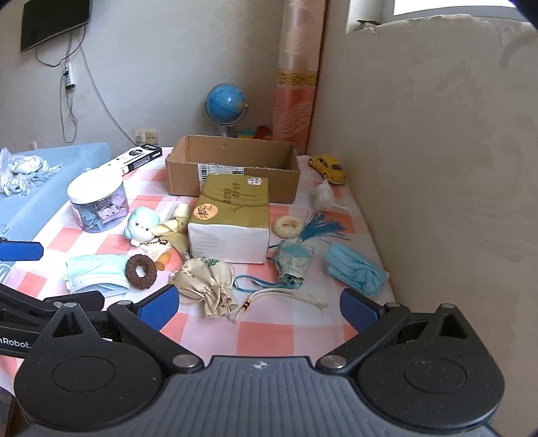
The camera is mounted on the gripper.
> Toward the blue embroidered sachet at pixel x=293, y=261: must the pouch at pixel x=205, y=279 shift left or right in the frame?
right
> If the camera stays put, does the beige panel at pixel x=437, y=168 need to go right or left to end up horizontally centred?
left
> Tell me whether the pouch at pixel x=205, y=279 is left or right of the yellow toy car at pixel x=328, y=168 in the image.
left
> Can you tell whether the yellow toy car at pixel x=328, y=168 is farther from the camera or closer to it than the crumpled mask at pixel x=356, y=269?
farther
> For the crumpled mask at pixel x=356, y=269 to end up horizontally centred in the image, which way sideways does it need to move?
left
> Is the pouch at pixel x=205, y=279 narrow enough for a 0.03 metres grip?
no
